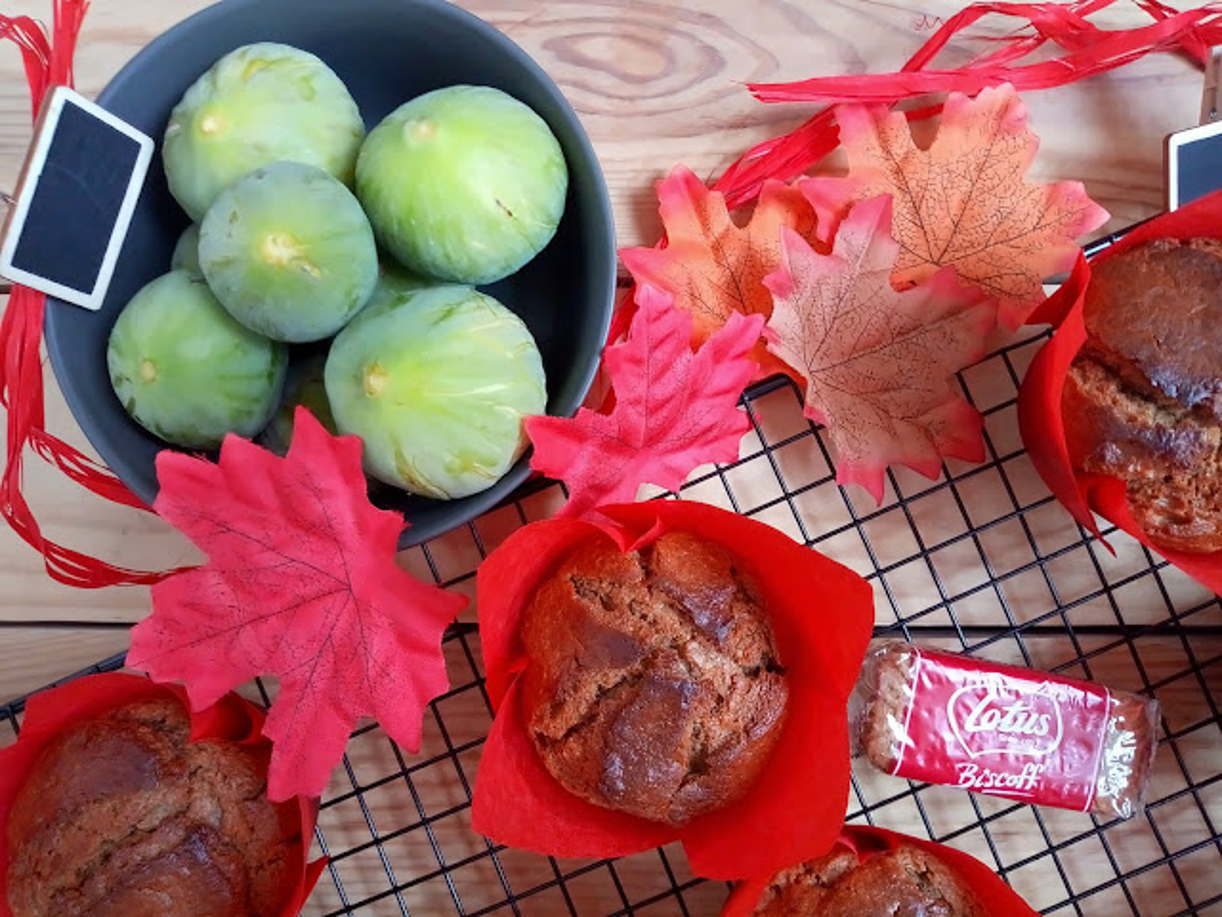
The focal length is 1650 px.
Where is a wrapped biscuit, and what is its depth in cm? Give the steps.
Pixel: (1005, 730)
Edge pixels: (852, 700), (1150, 765)
Size in pixels = √((1150 - 852)² + (765 - 700)²) = 305 px
Real size ≈ 7.4 cm
Distance = focal length · real size / size in pixels = 1650 · 7.4 / 305 = 40.0 cm
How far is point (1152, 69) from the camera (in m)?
0.423
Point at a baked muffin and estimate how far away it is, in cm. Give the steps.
Pixel: (652, 677)
Edge pixels: (610, 543), (690, 818)
Size in pixels = √((690 - 610)² + (818 - 543)²) = 286 px
Real size ≈ 6.6 cm
Distance = focal length · real size / size in pixels = 1650 · 6.6 / 286 = 38.1 cm
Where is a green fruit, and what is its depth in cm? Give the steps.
Pixel: (436, 388)
Edge pixels: (333, 342), (524, 430)
Size in pixels = √((524 - 333)² + (430 - 342)²) = 210 px
Real size ≈ 4.5 cm
Distance = focal length · real size / size in pixels = 1650 · 4.5 / 210 = 35.4 cm
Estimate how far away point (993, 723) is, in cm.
39.9
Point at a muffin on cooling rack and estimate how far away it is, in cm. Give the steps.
Pixel: (667, 688)
Edge pixels: (484, 661), (846, 711)
Size in pixels = √((846 - 484)² + (711 - 661)²) = 365 px
Real size ≈ 8.4 cm
Distance = focal length · real size / size in pixels = 1650 · 8.4 / 365 = 38.0 cm
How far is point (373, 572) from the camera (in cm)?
36.0
